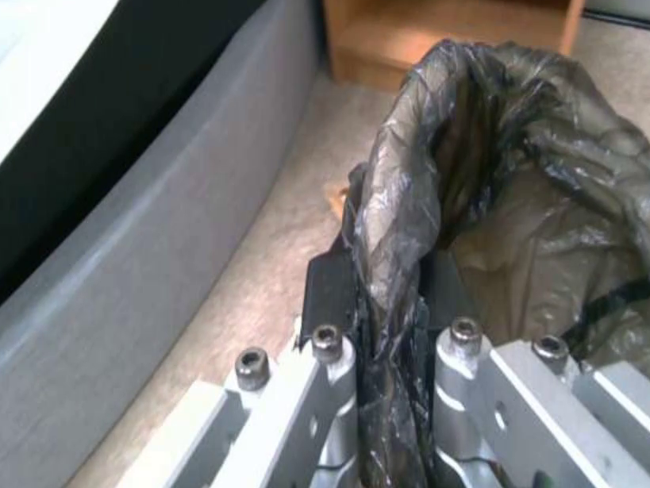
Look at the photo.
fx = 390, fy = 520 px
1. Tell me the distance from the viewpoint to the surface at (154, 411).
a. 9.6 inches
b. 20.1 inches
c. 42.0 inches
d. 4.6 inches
b. 20.1 inches
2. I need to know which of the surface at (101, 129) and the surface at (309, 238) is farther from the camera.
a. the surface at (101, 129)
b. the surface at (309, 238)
b. the surface at (309, 238)
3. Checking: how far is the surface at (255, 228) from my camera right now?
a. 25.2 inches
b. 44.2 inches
a. 25.2 inches
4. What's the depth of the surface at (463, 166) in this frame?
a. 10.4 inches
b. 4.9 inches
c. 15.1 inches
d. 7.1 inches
d. 7.1 inches
